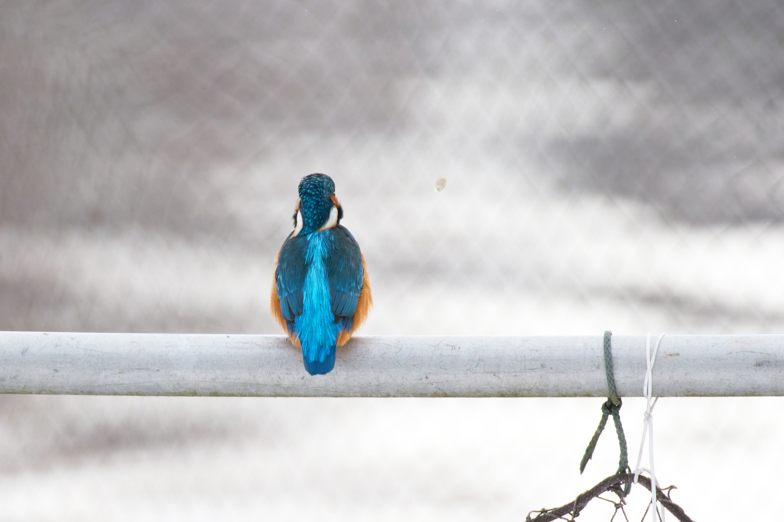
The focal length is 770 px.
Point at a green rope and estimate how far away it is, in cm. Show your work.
Position in the image: (607, 413)
Edges: (608, 331), (624, 494)
Apparent size = √((624 - 608)² + (494 - 331)²) = 164 px
Real size ≈ 10.1 cm
Depth = focal length · real size / apparent size = 770 · 10.1 / 164 = 47.4 cm
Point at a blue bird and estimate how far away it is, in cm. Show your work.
Position in the image: (320, 277)
Edges: (318, 174), (322, 372)
Apparent size = √((322 - 318)² + (372 - 174)²) = 198 px
Real size ≈ 13.4 cm
Depth = focal length · real size / apparent size = 770 · 13.4 / 198 = 52.1 cm
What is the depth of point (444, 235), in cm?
72.1
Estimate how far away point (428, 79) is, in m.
0.715
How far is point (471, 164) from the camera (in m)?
0.715
